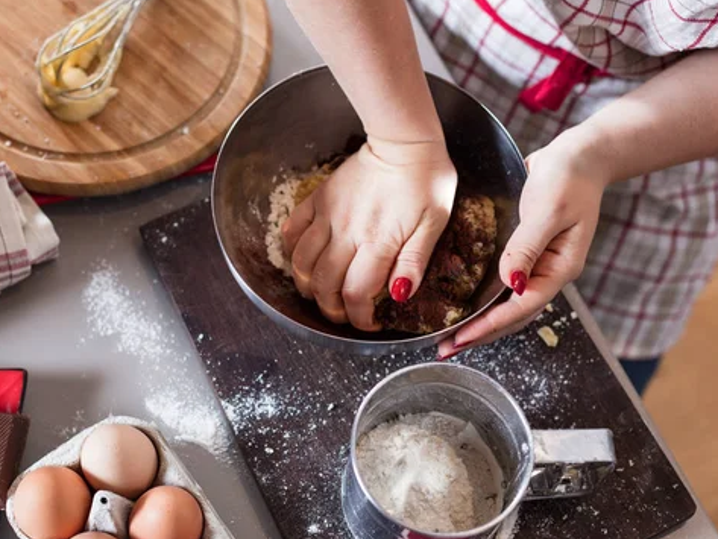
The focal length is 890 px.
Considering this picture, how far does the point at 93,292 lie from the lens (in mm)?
960

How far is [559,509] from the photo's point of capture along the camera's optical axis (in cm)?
87

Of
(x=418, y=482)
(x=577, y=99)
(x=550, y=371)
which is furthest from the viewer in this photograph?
(x=577, y=99)

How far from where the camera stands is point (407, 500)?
78cm

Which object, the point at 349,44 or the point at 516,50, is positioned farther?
the point at 516,50

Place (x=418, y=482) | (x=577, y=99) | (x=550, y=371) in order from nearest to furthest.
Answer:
(x=418, y=482), (x=550, y=371), (x=577, y=99)

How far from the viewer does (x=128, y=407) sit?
2.95 feet

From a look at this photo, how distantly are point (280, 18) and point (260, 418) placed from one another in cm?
54

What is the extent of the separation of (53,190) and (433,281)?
430mm

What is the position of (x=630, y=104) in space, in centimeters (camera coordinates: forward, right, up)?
(97, 30, 18)

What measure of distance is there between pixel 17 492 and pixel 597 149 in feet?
2.14

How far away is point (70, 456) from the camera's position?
0.78 metres

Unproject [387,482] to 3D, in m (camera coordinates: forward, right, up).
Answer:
(0.80, 0.03, -0.19)

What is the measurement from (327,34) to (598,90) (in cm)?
41

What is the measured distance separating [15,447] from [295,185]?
1.31 ft

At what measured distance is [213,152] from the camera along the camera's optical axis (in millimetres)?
1031

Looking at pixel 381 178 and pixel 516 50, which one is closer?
pixel 381 178

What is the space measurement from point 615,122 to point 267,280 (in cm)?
41

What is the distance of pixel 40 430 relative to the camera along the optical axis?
2.87ft

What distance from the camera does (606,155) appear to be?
36.9 inches

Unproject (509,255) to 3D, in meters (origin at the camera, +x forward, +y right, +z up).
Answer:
(0.84, 0.14, 0.01)

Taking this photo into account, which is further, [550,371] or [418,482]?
[550,371]

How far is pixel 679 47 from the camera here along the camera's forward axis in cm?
95
